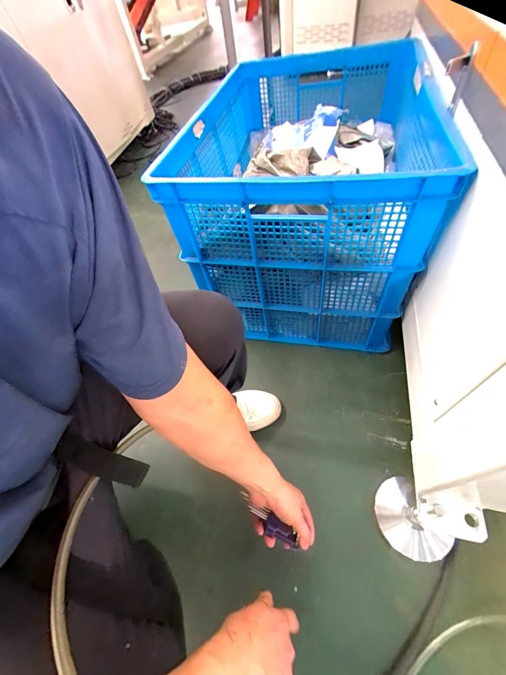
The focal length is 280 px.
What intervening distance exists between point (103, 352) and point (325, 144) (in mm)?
915

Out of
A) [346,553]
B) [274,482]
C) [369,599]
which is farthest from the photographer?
[346,553]

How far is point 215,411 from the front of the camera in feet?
1.062

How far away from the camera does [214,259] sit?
64.9 centimetres

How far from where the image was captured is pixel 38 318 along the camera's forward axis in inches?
7.70

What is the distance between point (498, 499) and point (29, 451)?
60.1 centimetres

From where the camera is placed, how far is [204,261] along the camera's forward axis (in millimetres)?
656

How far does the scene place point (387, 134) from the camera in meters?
0.850

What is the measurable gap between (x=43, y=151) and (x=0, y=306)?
9.7cm

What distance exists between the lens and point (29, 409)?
0.219m

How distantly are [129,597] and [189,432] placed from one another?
7.53 inches

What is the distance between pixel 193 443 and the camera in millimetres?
328

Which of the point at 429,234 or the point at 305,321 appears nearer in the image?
the point at 429,234

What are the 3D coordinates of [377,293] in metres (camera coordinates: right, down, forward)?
(0.280, -0.099, 0.630)

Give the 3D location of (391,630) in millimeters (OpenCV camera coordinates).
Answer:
(245, 519, 496)

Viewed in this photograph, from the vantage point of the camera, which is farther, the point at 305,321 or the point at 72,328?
the point at 305,321

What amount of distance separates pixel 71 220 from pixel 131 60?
2293mm

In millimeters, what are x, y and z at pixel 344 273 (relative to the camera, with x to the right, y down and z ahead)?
(196, -136, 597)

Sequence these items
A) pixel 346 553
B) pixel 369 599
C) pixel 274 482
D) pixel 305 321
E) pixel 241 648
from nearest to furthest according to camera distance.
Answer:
pixel 241 648 → pixel 274 482 → pixel 369 599 → pixel 346 553 → pixel 305 321

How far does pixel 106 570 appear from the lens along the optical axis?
0.312m

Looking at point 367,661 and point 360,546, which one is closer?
point 367,661

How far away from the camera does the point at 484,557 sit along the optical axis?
1.796ft

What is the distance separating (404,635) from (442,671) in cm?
6.2
